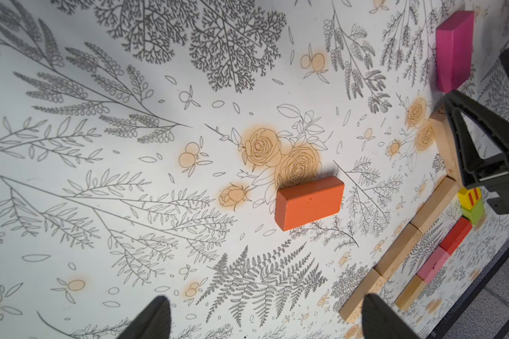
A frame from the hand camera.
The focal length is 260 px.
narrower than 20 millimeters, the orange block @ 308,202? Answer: No.
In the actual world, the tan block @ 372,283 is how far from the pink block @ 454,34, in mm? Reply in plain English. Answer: Roughly 279 millimeters.
